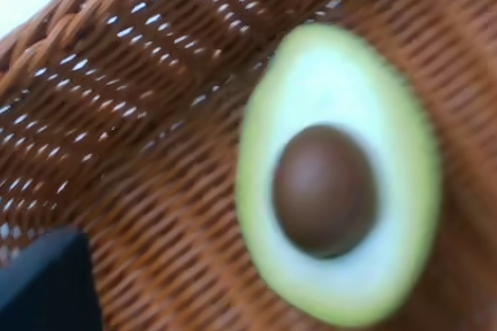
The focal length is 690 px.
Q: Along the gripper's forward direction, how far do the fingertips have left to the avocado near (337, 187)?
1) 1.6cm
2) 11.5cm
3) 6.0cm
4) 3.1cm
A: 3
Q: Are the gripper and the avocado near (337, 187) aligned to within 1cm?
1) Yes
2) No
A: 2
